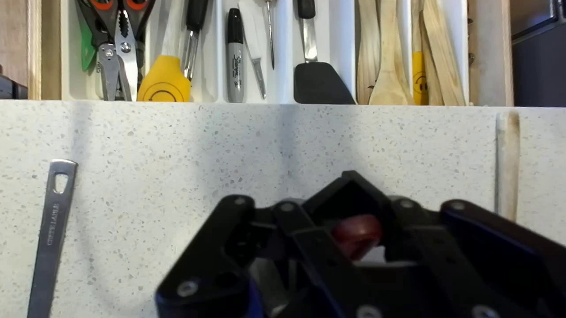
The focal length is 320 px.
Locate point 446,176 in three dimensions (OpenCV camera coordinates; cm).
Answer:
(18.0, 1.8, 36.4)

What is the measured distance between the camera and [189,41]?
0.450 metres

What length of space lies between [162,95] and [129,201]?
0.154 metres

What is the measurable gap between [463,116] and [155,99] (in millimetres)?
364

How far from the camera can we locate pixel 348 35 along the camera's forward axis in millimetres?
477

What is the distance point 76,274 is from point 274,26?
0.393 metres

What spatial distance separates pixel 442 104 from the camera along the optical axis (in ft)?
1.577

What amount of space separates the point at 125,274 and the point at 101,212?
6.0 cm

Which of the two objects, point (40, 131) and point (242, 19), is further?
point (242, 19)

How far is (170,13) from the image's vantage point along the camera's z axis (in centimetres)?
44.3

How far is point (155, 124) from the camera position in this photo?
305 millimetres

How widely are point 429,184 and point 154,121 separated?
29.5 cm

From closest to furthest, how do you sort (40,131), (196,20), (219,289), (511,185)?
(219,289) < (40,131) < (511,185) < (196,20)

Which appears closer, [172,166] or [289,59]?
[172,166]

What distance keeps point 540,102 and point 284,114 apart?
39.6 centimetres

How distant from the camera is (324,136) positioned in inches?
13.30

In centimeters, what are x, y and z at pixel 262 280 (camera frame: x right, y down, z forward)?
(-0.7, 3.8, 10.3)

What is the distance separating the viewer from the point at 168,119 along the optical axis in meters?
0.308

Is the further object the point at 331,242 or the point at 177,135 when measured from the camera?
the point at 177,135

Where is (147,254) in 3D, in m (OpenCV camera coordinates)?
(-0.128, 0.088, 0.301)

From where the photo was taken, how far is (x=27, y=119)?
28.5cm

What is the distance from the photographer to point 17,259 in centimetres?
28.0

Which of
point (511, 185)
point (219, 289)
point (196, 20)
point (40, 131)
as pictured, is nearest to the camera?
point (219, 289)
